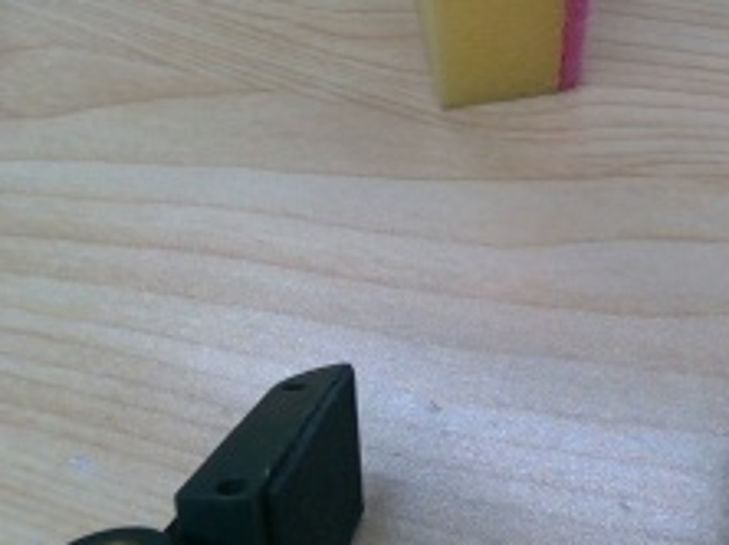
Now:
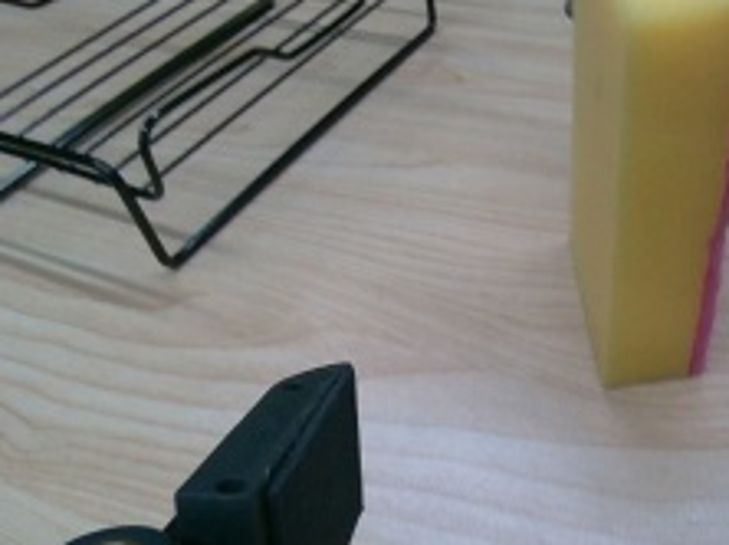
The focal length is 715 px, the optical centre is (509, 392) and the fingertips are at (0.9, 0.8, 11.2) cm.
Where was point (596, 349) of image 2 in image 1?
[431, 65]
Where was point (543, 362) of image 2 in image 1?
[356, 80]
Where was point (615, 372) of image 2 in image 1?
[456, 94]
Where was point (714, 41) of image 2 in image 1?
out of view
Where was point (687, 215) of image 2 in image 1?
out of view
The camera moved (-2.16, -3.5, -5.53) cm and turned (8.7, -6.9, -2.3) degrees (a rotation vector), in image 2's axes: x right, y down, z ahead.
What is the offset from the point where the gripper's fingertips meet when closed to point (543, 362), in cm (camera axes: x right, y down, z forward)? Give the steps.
In image 1: (356, 80)
Lens distortion: small
With the camera's turn undone = (356, 80) rotated by (-8.7, 6.9, 2.3) degrees = (459, 202)
Shift in y = 202 - 362 = -160 px
Pixels from centre = 202 - 392 = -190 px
Depth = (focal length * move down - pixels from centre * move ahead) / shift = (715 * (-3.5) - (-190) * (-5.53)) / (-160) = (-2502.5 - 1050.7) / (-160) = -3553.2 / (-160) = 22.2 cm
Right of the camera = (x - centre x) * depth / focal length = (543 - 509) * 22.2 / 715 = 1.1 cm
Down from the camera = (y - centre y) * depth / focal length = (362 - 392) * 22.2 / 715 = -0.9 cm
From the fingertips = (right, down, depth) - fingertips = (1.1, -0.9, 22.2) - (0.9, 0.8, 11.2) = (0.2, -1.7, 11.0) cm
Between the fingers? no
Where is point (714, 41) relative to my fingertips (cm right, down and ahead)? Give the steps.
In image 1: out of view, so can't triangulate
Depth by eye: about 13.1 cm
Right of the camera = (x - centre x) * depth / focal length = (714 - 509) * 13.1 / 715 = 3.8 cm
Down from the camera = (y - centre y) * depth / focal length = (41 - 392) * 13.1 / 715 = -6.4 cm
From the fingertips = (right, down, depth) - fingertips = (3.8, -6.4, 13.1) - (0.9, 0.8, 11.2) = (2.9, -7.2, 1.9) cm
Between the fingers? no
